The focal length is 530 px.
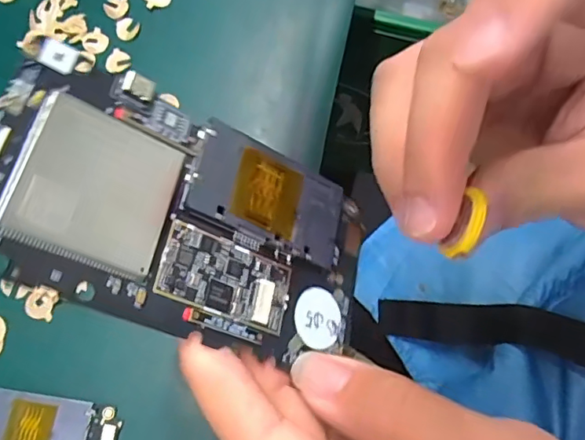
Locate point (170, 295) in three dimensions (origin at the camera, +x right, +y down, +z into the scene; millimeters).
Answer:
(-34, 21, 146)

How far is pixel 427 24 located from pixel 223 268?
45.8 cm

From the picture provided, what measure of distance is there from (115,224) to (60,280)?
20 mm

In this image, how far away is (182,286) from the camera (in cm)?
14.9

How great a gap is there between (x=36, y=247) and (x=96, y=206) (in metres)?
0.018

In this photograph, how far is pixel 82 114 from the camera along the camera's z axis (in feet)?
0.453

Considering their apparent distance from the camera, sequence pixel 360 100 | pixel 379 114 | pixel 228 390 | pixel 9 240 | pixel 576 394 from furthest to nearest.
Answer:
pixel 360 100
pixel 576 394
pixel 379 114
pixel 228 390
pixel 9 240

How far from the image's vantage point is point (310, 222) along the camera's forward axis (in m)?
0.179

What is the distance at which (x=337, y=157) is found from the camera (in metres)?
0.855

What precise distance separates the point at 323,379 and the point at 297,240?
0.143ft

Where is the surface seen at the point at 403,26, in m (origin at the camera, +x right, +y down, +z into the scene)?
(0.113, -0.198, 0.540)

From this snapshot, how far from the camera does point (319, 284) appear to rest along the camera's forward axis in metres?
0.181

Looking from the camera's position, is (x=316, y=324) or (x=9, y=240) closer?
(x=9, y=240)

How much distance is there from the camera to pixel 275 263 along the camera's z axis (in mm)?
170

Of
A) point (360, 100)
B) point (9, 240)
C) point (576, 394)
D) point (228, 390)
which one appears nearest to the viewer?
point (9, 240)

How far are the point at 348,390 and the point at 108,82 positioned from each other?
0.113m

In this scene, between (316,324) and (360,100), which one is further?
(360,100)

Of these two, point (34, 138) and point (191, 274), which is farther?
point (191, 274)

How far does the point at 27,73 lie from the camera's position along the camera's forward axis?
134 millimetres

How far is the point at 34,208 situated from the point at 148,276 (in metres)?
0.034

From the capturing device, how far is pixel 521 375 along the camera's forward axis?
1.221ft

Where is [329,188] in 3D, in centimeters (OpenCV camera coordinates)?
(1.3, -1.1, 18.7)

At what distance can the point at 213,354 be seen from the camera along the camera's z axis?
0.488 feet
